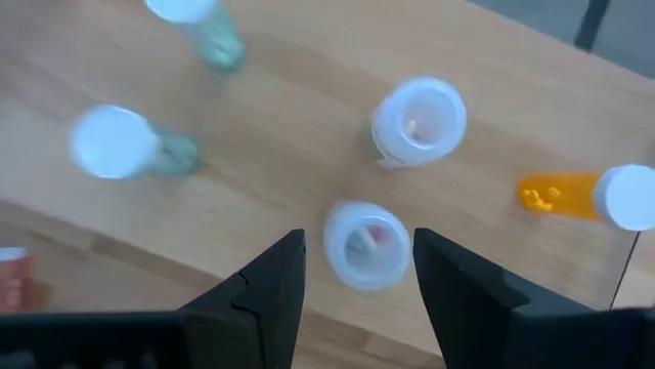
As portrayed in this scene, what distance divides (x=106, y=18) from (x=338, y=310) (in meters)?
0.204

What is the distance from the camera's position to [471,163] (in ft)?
0.634

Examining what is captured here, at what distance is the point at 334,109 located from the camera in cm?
18.7

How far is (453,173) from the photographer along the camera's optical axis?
193 mm

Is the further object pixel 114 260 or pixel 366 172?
pixel 114 260

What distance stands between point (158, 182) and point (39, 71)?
8.7 cm

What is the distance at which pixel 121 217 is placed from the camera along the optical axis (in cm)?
17.8

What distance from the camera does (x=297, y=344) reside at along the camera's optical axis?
0.332m

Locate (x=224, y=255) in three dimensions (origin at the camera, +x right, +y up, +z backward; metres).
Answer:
(-0.060, -0.038, -0.182)

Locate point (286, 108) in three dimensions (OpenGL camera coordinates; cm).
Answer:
(-2.7, 4.4, -18.5)

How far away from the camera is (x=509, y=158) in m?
0.193

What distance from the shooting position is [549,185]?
0.171 metres

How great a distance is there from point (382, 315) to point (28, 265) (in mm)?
344

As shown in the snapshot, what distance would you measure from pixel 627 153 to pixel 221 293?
0.237 m

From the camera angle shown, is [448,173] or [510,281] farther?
[448,173]

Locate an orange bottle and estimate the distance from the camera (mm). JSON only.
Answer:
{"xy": [573, 195], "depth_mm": 151}

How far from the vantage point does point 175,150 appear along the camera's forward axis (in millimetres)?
157

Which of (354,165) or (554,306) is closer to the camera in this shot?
(554,306)

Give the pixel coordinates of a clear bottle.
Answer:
[367, 246]
